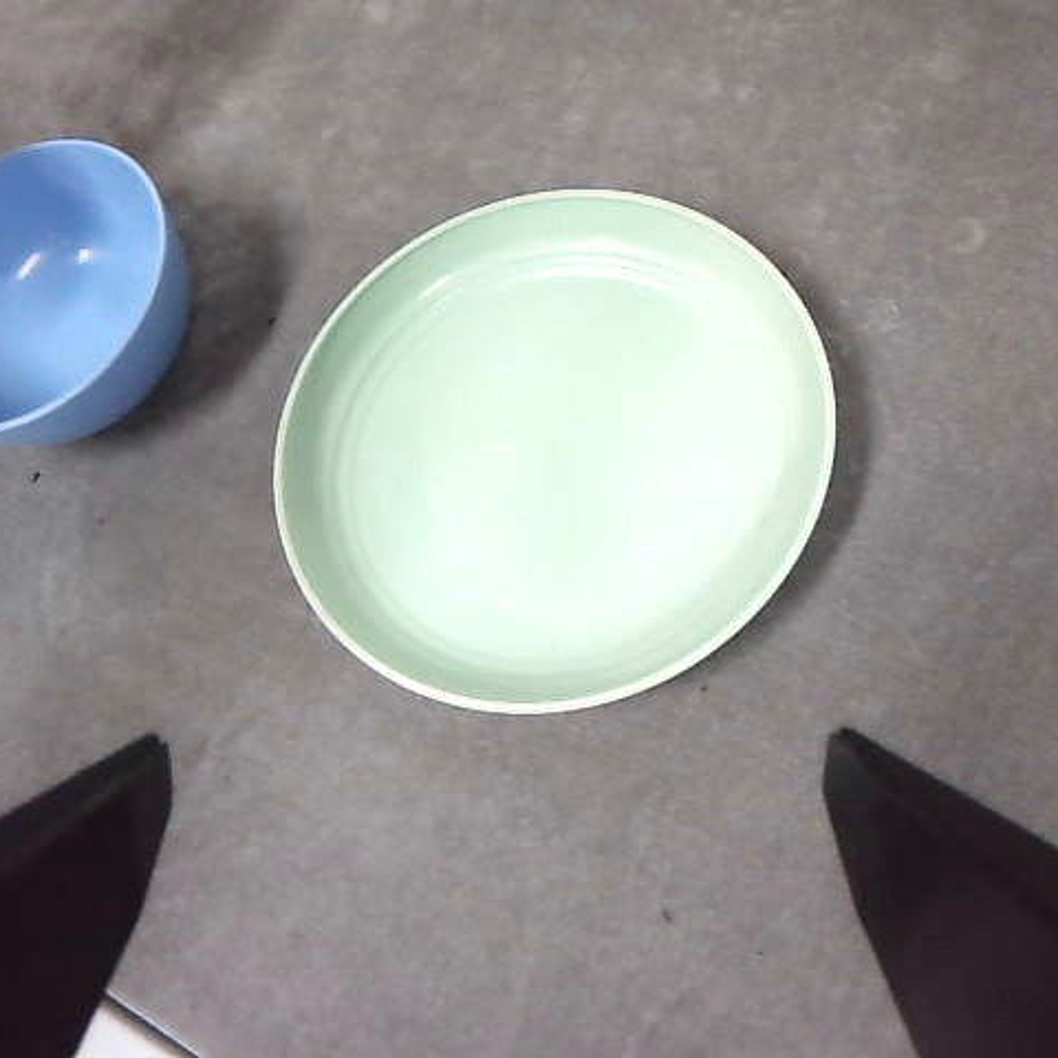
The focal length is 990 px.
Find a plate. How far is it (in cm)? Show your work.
Pixel: (560, 441)
Edges: (275, 499), (836, 405)
Span in the image = sqrt((836 - 275)^2 + (499 - 405)^2) = 569 px
Actual span ≈ 20.1 cm
Depth = focal length * actual span / span in the image = 990 * 20.1 / 569 = 35.0 cm
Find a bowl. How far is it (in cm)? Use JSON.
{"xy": [31, 287], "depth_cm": 45.2}
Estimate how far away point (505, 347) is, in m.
0.387
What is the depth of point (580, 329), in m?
0.382
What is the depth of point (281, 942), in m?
0.335
